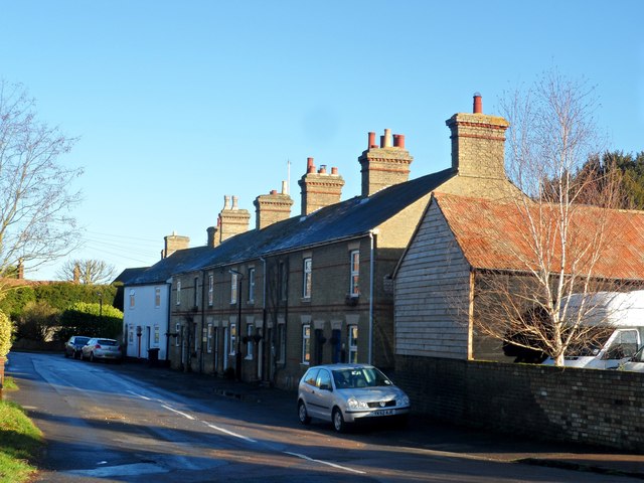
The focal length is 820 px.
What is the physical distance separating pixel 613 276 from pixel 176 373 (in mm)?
30360

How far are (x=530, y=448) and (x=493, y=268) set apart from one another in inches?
228

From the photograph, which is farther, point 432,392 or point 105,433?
point 432,392

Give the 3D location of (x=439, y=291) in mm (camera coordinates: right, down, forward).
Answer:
(3208, 1363, 22531)

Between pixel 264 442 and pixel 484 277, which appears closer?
pixel 264 442

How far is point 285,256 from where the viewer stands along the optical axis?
113ft

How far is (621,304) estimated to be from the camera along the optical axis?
1884 cm

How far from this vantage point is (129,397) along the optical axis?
29.0 metres

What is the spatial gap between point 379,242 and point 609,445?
1270 cm

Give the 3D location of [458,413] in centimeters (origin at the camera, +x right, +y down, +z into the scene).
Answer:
(339, 426, 2045)

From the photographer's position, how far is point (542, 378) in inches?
679

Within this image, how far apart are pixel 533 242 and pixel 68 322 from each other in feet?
195

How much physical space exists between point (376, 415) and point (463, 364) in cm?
266

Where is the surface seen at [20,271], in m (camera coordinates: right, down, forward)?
(-9.22, 0.91, 25.20)

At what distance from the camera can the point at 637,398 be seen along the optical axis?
47.6ft

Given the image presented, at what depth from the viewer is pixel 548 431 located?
1692 centimetres

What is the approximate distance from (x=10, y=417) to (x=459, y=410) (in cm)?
1045

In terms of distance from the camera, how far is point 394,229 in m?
27.0

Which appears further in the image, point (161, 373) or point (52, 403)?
point (161, 373)

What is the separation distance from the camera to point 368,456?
15.3 m

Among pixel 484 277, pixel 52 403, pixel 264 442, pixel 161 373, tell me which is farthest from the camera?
pixel 161 373

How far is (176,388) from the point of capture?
34.8m

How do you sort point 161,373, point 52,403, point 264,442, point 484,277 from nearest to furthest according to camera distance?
point 264,442 < point 484,277 < point 52,403 < point 161,373
